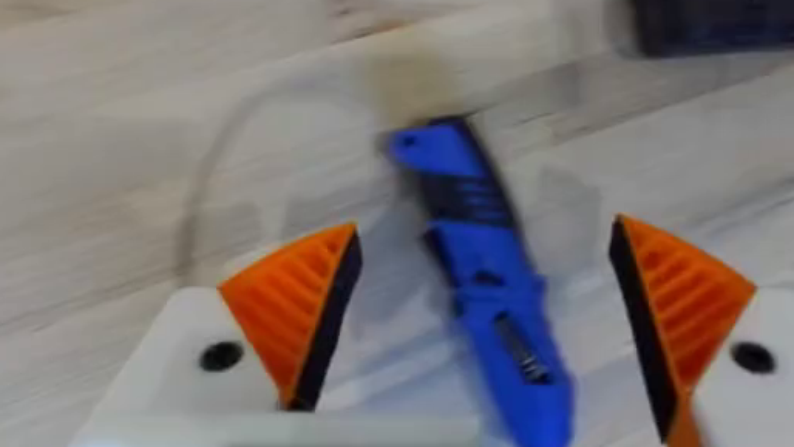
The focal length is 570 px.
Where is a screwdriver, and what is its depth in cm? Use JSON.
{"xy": [479, 288], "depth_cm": 30.2}
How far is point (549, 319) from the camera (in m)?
0.357
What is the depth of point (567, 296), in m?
0.360
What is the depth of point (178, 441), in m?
0.116
